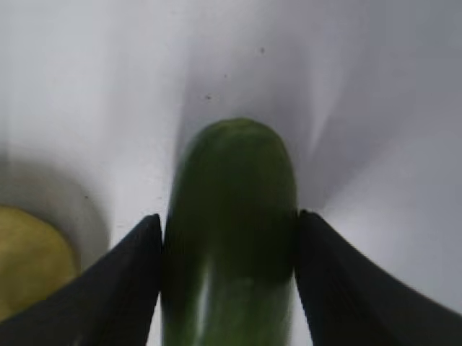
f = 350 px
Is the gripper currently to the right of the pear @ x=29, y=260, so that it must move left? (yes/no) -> Yes.
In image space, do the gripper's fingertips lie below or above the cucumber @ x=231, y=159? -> Below.
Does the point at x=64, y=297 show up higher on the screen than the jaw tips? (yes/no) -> No.
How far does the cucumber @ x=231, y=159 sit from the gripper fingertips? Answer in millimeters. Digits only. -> 29
